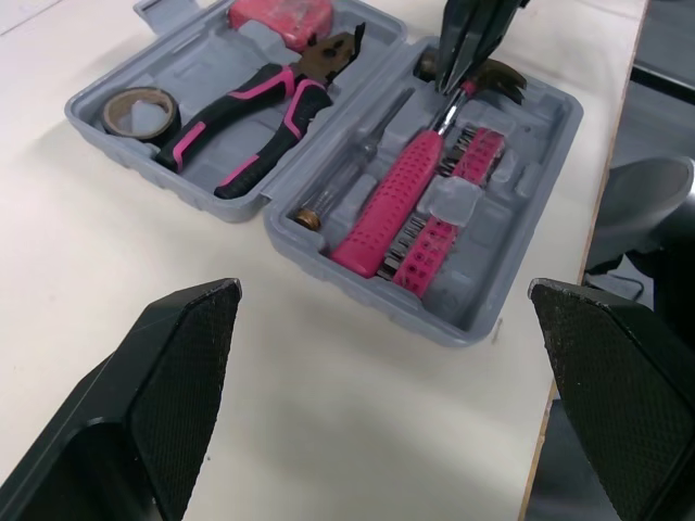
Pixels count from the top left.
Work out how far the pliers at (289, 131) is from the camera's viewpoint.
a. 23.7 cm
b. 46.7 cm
a. 23.7 cm
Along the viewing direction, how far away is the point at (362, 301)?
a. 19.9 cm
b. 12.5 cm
a. 19.9 cm
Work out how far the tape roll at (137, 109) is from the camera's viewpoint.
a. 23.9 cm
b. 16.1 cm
a. 23.9 cm
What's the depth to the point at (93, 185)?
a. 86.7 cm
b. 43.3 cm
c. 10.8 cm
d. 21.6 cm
d. 21.6 cm
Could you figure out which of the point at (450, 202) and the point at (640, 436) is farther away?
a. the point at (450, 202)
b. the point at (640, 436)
a. the point at (450, 202)
